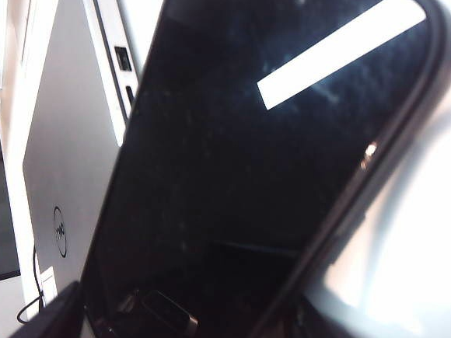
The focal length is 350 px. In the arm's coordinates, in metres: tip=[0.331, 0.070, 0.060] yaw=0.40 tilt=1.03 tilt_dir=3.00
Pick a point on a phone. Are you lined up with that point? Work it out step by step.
Phone: at (260, 168)
Where the gripper would land if lowered straight down: (211, 287)
Offset right in the picture ≈ 0.015 m
Offset up in the picture ≈ 0.035 m
Picture right, in the arm's axes = (cos(yaw), sin(yaw)) = (cos(0.40), sin(0.40)) = (0.921, 0.389)
Picture up, in the arm's axes = (-sin(yaw), cos(yaw)) = (-0.389, 0.921)
Move = offset right × picture right + offset up × picture up = 0.015 × (0.921, 0.389) + 0.035 × (-0.389, 0.921) = (0.000, 0.038) m
Target = tip + move = (0.331, 0.070) + (0.000, 0.038) = (0.331, 0.108) m
Distance to move = √(0.000² + 0.038²) = 0.038 m
Lined up (within 0.02 m)? 0.038 ≥ 0.02, so no
